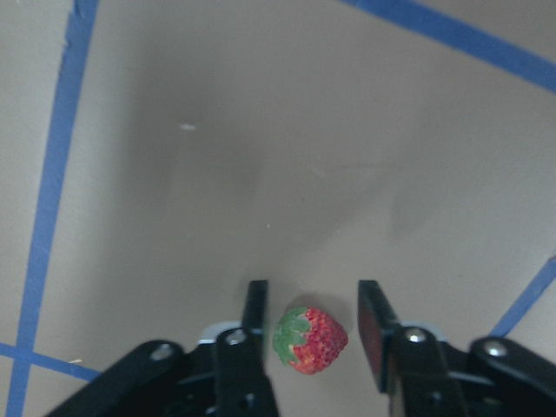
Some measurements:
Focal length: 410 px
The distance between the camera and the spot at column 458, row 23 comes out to 15 cm.
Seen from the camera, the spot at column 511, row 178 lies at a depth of 18 cm.
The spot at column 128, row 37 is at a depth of 16 cm.
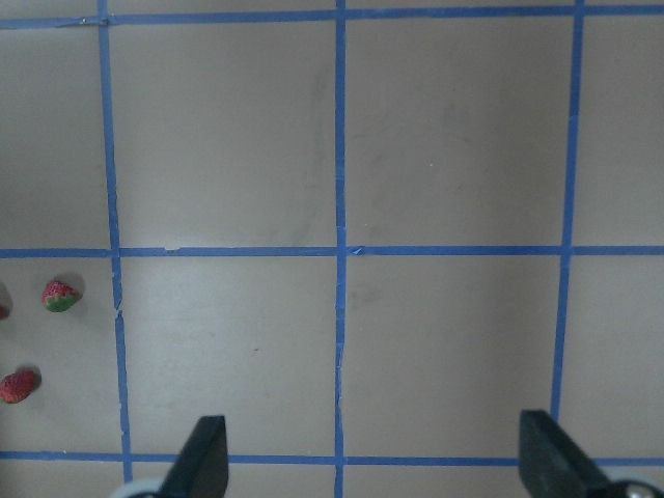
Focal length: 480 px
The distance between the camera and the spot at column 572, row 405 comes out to 53 cm.
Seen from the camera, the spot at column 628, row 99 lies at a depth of 48 cm.
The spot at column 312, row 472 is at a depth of 55 cm.
